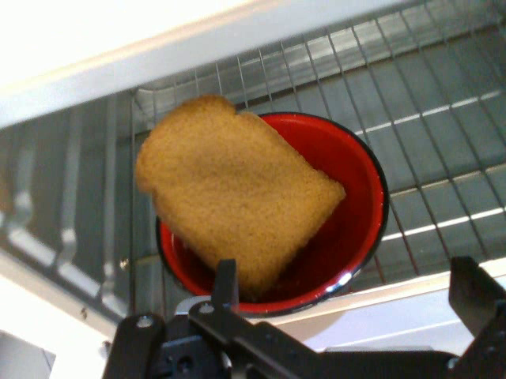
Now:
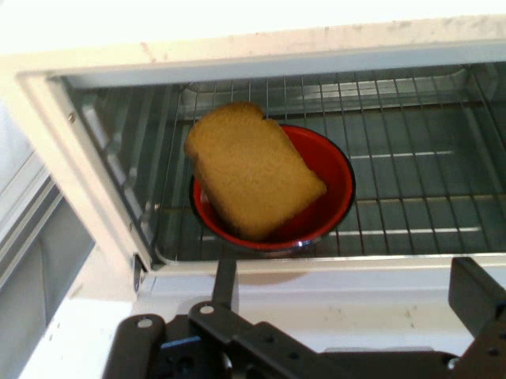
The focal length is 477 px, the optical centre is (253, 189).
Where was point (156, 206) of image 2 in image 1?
[122, 264]
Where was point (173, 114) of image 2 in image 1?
[127, 127]
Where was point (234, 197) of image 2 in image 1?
[219, 234]
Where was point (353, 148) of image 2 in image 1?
[367, 118]
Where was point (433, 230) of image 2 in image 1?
[503, 209]
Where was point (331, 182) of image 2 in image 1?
[349, 181]
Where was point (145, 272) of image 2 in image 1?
hidden
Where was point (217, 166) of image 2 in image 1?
[185, 198]
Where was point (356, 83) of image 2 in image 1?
[352, 29]
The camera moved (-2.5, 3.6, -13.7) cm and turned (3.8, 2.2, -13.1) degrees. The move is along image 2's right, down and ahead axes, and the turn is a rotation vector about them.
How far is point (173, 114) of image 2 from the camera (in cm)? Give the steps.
Match in image 1: (127, 127)
Lens distortion: small
Corrected for the turn = (127, 127) rotated by (-3.8, -2.2, 13.1) degrees = (122, 129)
Shift in x = 122 - 173 = -51 px
Pixels from centre = 122 - 253 = -131 px
Depth = (focal length * move right - pixels from centre * move ahead) / shift = (477 * (-2.5) - (-131) * (-13.7)) / (-51) = (-1192.5 - 1794.7) / (-51) = -2987.2 / (-51) = 58.6 cm
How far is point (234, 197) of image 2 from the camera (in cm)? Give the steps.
Match in image 1: (219, 234)
Lens distortion: small
Corrected for the turn = (219, 234) rotated by (-3.8, -2.2, 13.1) degrees = (187, 255)
Shift in y = 255 - 197 = 58 px
Pixels from centre = 255 - 189 = 66 px
Depth = (focal length * move down - pixels from centre * move ahead) / shift = (477 * 3.6 - 66 * (-13.7)) / 58 = (1717.2 - (-904.2)) / 58 = 2621.4 / 58 = 45.2 cm
